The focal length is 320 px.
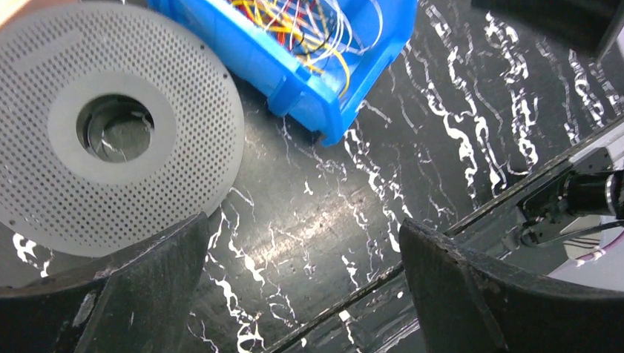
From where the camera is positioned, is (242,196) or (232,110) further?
(242,196)

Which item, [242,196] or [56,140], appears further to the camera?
[242,196]

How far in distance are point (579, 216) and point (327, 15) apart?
451 millimetres

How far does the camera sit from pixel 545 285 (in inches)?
2.81

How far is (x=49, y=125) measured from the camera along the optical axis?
231 mm

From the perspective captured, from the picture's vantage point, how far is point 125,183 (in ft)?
0.800

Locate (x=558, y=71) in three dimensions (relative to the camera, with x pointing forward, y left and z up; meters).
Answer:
(0.494, -0.378, 0.161)

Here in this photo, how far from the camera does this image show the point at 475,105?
43.9 centimetres

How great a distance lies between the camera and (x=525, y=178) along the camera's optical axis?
0.460 metres

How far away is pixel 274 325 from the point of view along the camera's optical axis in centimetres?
33.8

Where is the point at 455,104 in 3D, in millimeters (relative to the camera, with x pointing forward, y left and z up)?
(429, -192, 95)

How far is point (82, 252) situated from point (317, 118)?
0.222m

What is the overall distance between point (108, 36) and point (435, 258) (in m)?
0.279

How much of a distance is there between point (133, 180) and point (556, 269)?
1.840 ft

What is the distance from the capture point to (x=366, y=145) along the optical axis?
15.13 inches

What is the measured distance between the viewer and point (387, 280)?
1.258 feet

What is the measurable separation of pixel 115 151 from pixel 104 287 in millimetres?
273

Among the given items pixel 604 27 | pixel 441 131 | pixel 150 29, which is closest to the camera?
pixel 604 27

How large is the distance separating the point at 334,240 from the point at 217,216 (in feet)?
0.434

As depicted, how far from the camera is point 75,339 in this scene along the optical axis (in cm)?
6.3

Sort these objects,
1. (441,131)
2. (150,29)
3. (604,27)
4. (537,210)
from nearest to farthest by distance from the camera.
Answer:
(604,27) → (150,29) → (441,131) → (537,210)

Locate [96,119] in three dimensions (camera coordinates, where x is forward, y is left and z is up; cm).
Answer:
(27.3, 18.7, 4.9)

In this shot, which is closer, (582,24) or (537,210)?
(582,24)
